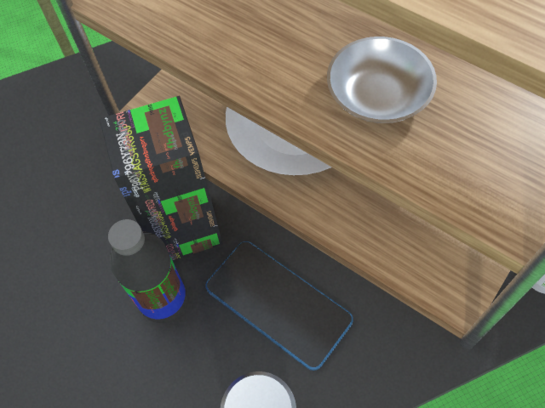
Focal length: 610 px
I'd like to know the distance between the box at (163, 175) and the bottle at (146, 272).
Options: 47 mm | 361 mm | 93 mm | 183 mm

93 mm

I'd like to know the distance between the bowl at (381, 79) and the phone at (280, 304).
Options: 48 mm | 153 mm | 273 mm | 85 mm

273 mm

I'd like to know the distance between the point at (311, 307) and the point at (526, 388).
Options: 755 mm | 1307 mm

755 mm

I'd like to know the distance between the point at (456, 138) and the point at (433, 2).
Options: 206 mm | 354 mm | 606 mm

206 mm

